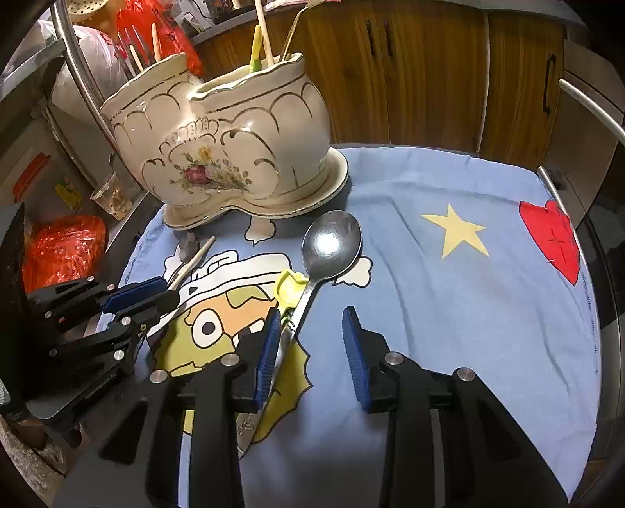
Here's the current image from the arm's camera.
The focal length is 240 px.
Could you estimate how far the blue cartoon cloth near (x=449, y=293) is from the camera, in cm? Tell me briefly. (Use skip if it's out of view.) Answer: Roughly 12.7 centimeters from the viewpoint.
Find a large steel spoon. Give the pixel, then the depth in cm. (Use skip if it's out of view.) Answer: (x=332, y=242), 15.6 centimeters
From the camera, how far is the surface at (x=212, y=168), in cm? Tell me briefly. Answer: Roughly 15.0 centimeters.
